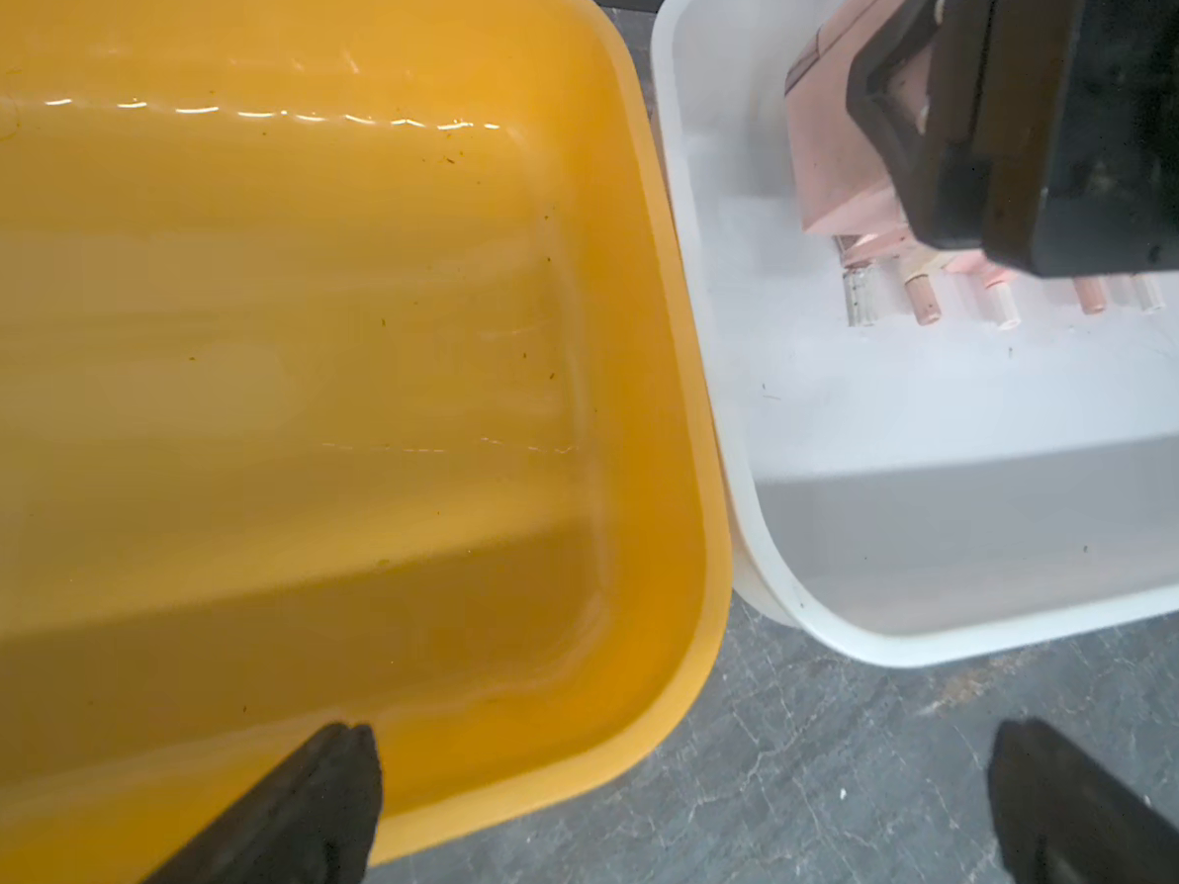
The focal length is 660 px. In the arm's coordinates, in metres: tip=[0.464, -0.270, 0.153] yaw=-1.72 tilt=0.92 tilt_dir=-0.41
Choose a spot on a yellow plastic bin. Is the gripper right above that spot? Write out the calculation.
Yellow plastic bin: pixel (227, 443)
Going straight down, the gripper lands at: (574, 720)
Gap right in the picture: about -0.108 m
Gap up in the picture: about 0.076 m
Picture right, in the arm's axes = (cos(yaw), sin(yaw)) = (cos(-1.72), sin(-1.72)) = (-0.149, -0.989)
Picture up, in the arm's axes = (-sin(yaw), cos(yaw)) = (0.989, -0.149)
Move = gap right * picture right + gap up * picture up = -0.108 * (-0.149, -0.989) + 0.076 * (0.989, -0.149) = (0.091, 0.095) m
Target = tip + move = (0.464, -0.270) + (0.091, 0.095) = (0.555, -0.175) m
Length of the move = sqrt(0.091^2 + 0.095^2) = 0.132 m
Lined up (within 0.02 m)? 0.132 >= 0.02, so no
